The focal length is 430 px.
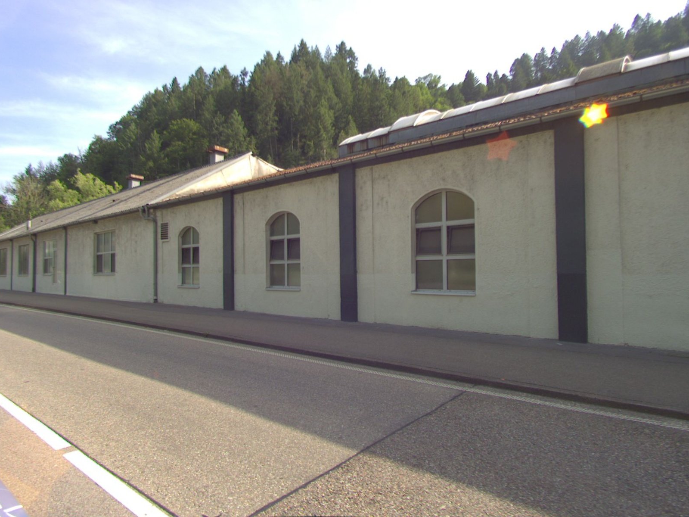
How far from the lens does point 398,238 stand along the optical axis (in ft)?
32.4

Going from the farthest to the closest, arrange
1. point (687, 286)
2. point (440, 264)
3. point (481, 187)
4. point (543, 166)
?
point (440, 264) → point (481, 187) → point (543, 166) → point (687, 286)

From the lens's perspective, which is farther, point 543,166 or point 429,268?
point 429,268

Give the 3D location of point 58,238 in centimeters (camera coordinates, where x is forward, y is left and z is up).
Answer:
(2358, 1633, 111)

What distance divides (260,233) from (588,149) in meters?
8.55

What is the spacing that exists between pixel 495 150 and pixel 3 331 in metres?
12.0

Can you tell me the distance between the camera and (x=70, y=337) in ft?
29.1

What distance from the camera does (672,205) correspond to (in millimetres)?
6937

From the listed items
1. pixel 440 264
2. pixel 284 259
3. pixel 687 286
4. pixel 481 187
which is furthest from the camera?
pixel 284 259

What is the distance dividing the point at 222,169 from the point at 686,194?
56.0 feet

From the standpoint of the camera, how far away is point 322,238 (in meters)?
11.3

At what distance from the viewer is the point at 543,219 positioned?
26.3 feet

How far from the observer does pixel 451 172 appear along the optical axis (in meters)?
9.15

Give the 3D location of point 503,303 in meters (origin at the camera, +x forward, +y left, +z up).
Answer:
(8.47, -3.05, -0.85)

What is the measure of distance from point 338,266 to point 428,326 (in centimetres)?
278

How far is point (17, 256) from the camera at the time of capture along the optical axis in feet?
94.4

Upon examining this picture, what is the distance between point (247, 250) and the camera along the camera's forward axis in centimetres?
1322

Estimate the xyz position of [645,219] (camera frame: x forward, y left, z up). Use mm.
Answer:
(7138, -4774, 612)

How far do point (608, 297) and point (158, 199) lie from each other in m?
15.7

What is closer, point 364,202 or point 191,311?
point 364,202

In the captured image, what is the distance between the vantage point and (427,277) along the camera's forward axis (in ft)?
32.1

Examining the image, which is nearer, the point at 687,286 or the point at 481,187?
the point at 687,286

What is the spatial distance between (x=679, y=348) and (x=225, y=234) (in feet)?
37.6
